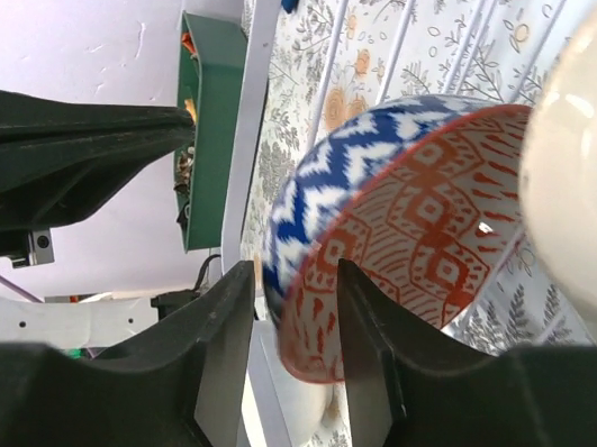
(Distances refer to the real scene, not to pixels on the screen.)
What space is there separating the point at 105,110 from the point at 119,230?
77.3cm

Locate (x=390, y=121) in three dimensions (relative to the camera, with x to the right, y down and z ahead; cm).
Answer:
(2.5, -2.7, 11.8)

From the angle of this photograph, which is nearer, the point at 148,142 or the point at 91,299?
the point at 148,142

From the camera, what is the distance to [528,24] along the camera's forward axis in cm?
18.8

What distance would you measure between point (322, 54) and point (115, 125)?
272 mm

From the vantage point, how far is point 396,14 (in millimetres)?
282

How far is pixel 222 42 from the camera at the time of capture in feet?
1.887

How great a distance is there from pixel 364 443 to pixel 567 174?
6.4cm

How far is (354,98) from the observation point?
33.7 cm

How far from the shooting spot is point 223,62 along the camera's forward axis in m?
0.521

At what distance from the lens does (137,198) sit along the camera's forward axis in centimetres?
84.3

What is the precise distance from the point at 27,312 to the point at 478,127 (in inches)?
20.59

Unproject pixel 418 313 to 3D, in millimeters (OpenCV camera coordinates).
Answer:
(52, 39, 190)

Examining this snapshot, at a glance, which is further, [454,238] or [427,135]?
[454,238]

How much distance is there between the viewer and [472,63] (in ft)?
0.722

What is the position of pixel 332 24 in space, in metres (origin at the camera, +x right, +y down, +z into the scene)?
(0.028, -0.169, 0.368)

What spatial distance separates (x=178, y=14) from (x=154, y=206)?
362 millimetres

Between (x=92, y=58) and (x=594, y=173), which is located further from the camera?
(x=92, y=58)

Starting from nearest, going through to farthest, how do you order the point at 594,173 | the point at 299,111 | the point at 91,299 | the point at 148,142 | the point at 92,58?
the point at 594,173
the point at 148,142
the point at 299,111
the point at 92,58
the point at 91,299

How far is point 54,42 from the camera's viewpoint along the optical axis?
64.2 cm

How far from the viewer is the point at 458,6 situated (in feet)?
0.748

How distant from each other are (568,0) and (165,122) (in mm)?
165

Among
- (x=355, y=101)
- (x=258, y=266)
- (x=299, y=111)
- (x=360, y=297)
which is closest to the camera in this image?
(x=360, y=297)
